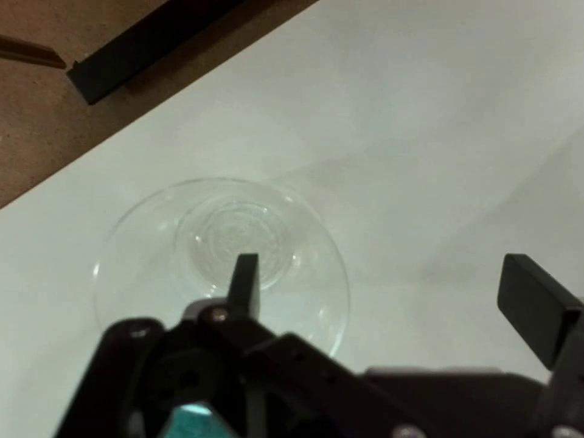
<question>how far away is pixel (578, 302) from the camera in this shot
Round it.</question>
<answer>It's roughly 12 centimeters from the lens.</answer>
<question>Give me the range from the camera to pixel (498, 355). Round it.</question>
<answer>Maybe 27 centimeters.</answer>
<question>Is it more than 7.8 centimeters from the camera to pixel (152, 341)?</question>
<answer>yes</answer>
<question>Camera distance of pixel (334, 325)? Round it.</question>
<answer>The depth is 26 centimeters.</answer>
